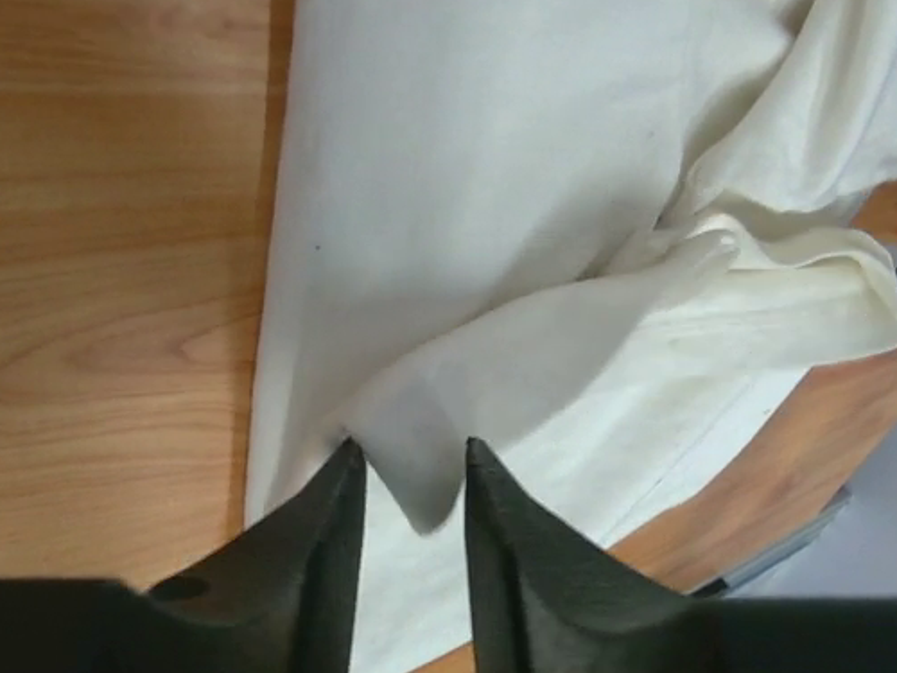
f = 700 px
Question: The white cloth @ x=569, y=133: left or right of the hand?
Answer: right

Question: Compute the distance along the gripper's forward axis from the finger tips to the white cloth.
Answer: 6.2 cm

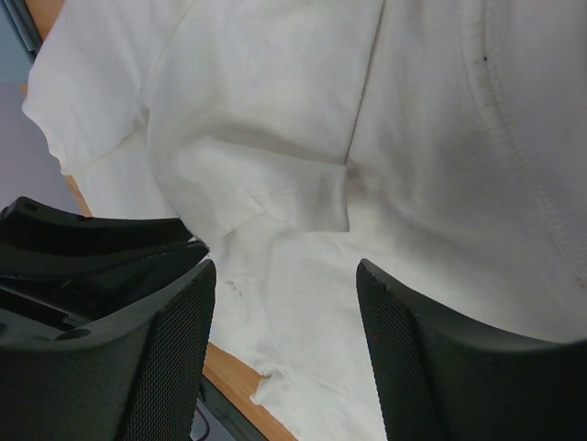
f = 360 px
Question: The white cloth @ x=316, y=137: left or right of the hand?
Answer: right

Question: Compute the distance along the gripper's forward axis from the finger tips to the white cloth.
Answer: 5.0 cm

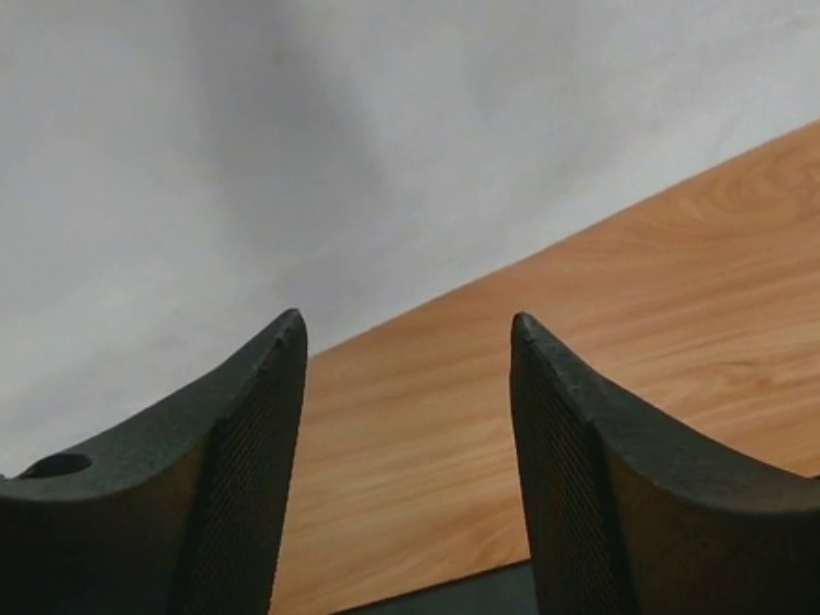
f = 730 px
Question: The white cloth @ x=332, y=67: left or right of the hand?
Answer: left

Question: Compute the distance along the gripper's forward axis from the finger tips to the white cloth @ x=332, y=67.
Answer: 6.5 cm

